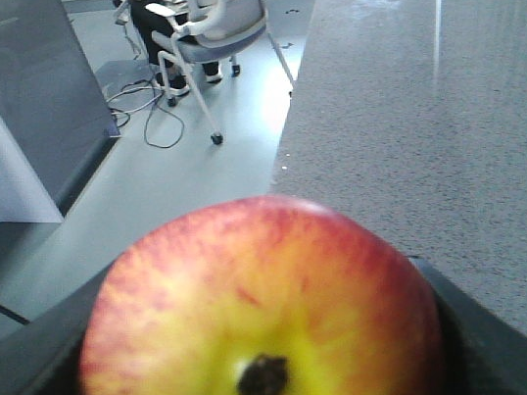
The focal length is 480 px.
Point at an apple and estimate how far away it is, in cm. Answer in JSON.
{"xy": [260, 306], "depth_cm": 7.9}
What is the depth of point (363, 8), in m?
1.161
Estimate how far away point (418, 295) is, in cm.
9.0
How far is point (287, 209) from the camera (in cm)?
9.3
